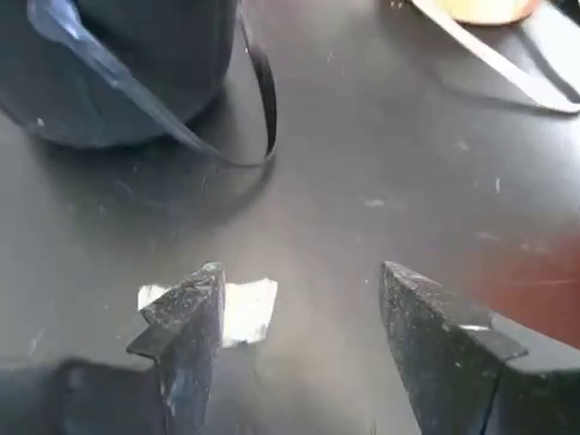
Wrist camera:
1. How far is the spot at (445,363) from me, looking through this camera (millimetres)? Roughly is fine. Tell me briefly.
Depth: 78 millimetres.
2. How far is the spot at (401,148) from the spot at (278,151) (millimetres)? Roughly is fine. Answer in a sentence.
My estimate is 82 millimetres.
3. What is the direct line distance between the spot at (447,92) and the spot at (417,42) (millimetres)? Roughly is fine. Tell me briefly.
Best guess: 53 millimetres.
